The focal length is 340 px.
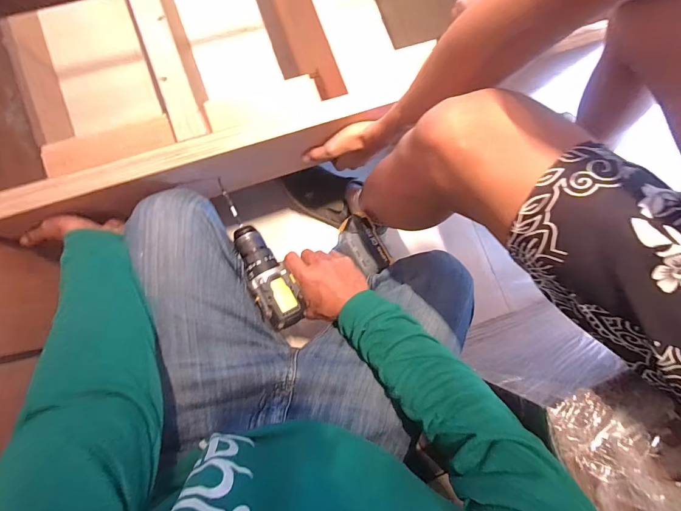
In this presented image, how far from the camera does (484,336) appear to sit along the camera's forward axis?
68.5cm

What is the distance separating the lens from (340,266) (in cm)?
49.9

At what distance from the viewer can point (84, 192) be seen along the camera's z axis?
17.57 inches

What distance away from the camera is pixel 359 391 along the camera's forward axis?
1.517ft

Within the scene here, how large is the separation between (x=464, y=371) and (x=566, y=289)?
159 mm

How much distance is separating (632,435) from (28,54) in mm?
1081

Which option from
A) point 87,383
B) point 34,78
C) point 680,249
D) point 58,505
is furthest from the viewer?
point 34,78

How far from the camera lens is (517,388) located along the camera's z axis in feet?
1.328

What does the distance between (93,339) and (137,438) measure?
11.7 cm

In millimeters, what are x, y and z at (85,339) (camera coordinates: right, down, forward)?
(-250, 83, 337)

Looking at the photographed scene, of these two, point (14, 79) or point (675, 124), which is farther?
point (14, 79)

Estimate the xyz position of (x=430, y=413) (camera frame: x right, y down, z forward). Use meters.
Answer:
(0.100, 0.177, 0.385)

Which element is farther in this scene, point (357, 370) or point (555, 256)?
point (357, 370)

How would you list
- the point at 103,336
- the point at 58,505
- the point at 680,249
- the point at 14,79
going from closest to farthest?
the point at 58,505 < the point at 680,249 < the point at 103,336 < the point at 14,79

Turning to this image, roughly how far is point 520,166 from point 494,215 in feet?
0.145

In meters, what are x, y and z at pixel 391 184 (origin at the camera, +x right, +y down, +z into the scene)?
(0.062, -0.086, 0.413)

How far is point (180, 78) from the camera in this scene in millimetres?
487

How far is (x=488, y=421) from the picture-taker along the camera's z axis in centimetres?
35.4

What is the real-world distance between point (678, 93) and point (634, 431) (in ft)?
1.321

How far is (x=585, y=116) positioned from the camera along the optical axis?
58.0cm

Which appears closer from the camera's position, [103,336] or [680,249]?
[680,249]

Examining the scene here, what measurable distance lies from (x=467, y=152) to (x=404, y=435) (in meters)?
0.373

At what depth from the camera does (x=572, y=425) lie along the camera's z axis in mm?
343
